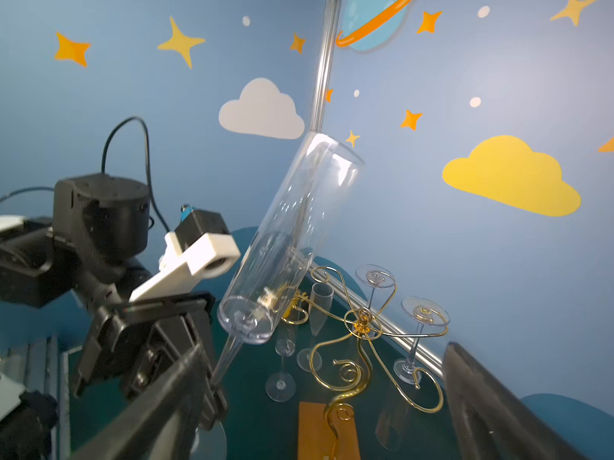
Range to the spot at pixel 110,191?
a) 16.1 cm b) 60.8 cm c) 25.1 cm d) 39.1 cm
c
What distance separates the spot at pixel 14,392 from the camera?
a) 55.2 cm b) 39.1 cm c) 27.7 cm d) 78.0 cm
b
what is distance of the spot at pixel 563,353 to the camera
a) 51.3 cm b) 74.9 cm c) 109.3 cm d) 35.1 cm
a
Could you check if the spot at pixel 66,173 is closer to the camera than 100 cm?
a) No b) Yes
b
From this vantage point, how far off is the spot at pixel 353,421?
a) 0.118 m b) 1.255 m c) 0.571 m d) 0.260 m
c
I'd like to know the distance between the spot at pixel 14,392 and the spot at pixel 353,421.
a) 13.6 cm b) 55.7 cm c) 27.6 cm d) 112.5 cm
b
